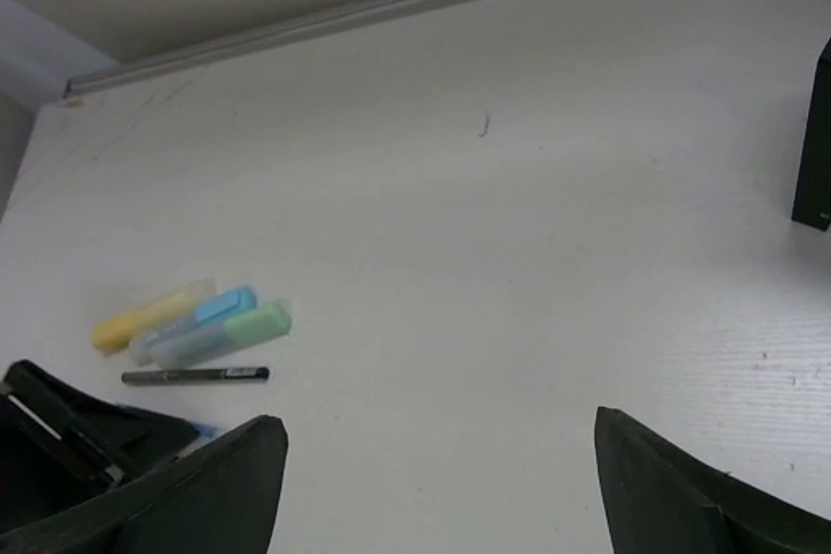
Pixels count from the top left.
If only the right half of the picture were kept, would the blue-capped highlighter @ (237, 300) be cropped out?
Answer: yes
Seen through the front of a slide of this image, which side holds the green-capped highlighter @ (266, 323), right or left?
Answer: left
